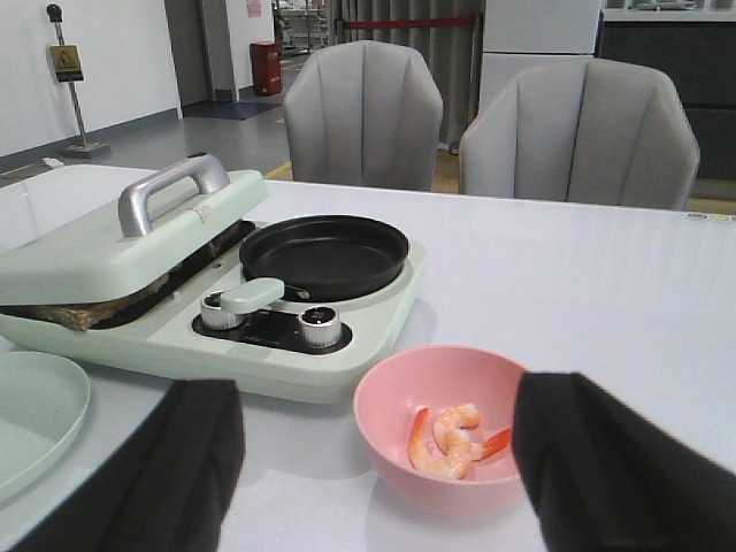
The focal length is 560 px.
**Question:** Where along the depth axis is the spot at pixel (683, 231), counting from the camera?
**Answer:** 76.6 cm.

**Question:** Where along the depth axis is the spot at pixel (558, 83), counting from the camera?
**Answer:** 127.2 cm.

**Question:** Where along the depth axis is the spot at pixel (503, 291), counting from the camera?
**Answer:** 62.5 cm.

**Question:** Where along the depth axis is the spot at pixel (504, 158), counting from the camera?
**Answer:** 128.4 cm.

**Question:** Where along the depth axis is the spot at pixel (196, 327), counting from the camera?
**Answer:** 45.2 cm.

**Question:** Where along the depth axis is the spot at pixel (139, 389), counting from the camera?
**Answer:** 47.5 cm.

